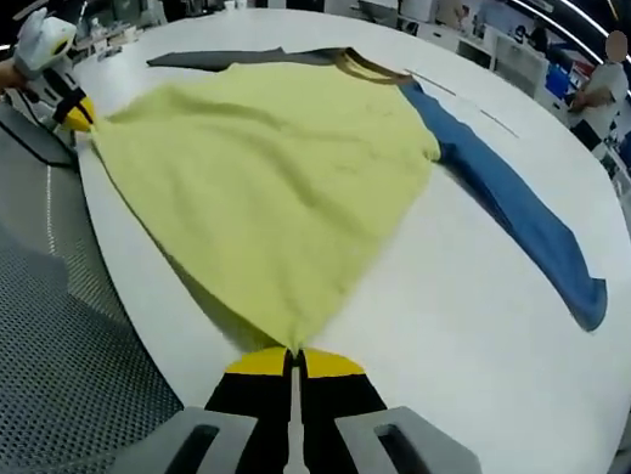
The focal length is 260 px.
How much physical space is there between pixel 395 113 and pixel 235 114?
194 millimetres

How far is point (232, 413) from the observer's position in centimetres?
6.0

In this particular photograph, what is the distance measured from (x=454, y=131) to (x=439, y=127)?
0.021 m

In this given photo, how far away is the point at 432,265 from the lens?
0.171 metres

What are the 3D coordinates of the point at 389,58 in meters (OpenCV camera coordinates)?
(0.175, -0.399, 0.461)

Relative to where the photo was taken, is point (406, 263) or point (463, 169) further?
point (463, 169)

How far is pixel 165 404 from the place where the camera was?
10.8 centimetres

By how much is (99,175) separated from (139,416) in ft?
0.804

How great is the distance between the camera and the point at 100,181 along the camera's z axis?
0.644ft

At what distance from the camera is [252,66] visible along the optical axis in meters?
0.345

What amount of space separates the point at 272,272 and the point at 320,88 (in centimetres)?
27.8

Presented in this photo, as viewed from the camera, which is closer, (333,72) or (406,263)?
(406,263)

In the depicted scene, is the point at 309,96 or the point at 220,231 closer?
the point at 220,231

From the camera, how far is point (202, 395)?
11.2cm

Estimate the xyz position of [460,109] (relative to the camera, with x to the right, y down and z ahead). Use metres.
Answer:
(0.246, -0.210, 0.343)

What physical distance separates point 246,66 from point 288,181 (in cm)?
29.0

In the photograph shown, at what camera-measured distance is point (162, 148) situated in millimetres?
219

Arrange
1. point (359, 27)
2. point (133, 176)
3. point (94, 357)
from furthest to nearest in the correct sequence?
point (359, 27) > point (133, 176) > point (94, 357)

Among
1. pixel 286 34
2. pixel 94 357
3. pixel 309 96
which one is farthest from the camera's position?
pixel 286 34

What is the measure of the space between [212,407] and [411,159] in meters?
0.244

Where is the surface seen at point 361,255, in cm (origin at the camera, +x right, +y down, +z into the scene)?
(3.1, 1.2, 16.8)

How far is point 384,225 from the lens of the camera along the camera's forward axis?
18.4 centimetres

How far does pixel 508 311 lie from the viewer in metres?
0.152
